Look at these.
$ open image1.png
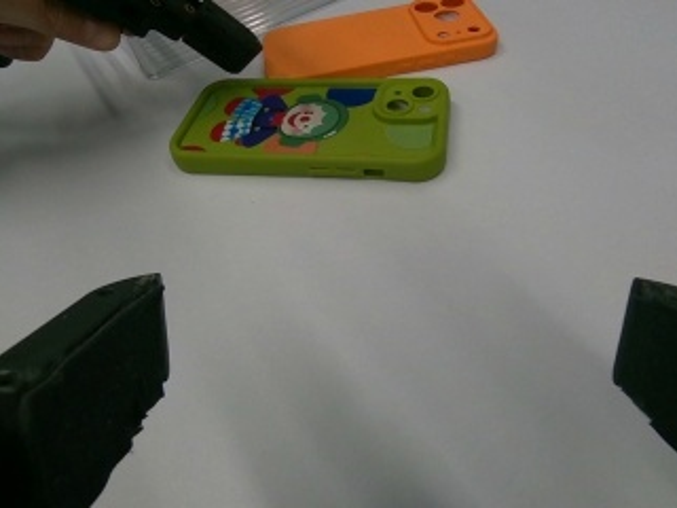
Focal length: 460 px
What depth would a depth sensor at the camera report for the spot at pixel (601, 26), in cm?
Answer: 30.2
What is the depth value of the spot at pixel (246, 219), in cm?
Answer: 23.4
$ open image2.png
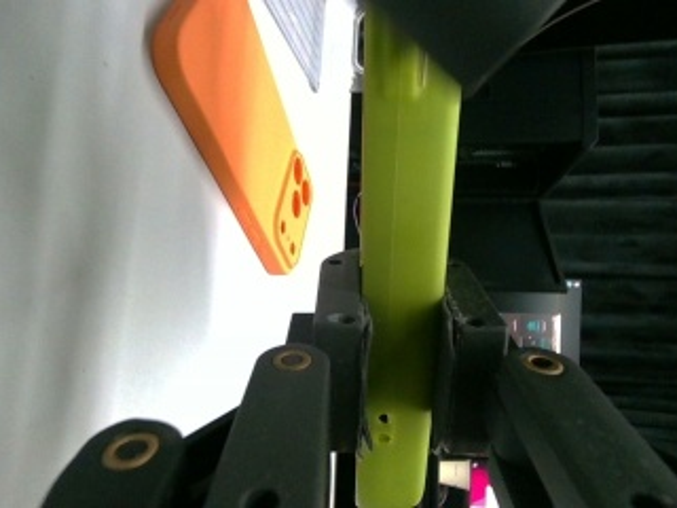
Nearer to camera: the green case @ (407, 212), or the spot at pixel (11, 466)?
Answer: green case @ (407, 212)
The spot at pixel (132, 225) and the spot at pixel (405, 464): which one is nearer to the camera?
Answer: spot at pixel (405, 464)
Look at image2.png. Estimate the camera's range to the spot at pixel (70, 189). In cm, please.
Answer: 12.9
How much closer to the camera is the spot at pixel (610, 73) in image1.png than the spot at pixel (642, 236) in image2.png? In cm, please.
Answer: 165.8
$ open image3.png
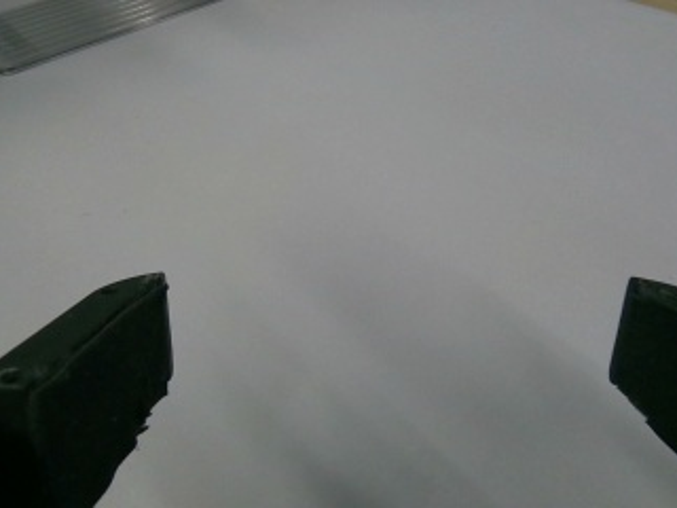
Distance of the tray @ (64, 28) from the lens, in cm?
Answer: 32.7
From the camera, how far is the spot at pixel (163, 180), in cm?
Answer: 22.0
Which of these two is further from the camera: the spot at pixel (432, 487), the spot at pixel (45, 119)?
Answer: spot at pixel (45, 119)
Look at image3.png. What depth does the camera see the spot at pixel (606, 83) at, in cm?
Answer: 25.8
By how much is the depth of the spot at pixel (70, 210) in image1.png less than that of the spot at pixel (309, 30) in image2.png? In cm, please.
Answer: 8.1
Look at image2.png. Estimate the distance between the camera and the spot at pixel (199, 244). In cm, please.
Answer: 19.7
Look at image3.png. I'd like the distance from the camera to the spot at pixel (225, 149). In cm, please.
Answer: 23.4
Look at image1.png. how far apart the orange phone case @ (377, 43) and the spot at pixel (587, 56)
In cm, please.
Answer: 13.2
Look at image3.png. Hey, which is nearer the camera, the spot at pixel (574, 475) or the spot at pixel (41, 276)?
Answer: spot at pixel (574, 475)
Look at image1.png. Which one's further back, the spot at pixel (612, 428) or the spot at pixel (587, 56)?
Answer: spot at pixel (587, 56)
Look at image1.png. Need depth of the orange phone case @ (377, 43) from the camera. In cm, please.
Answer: 30.3
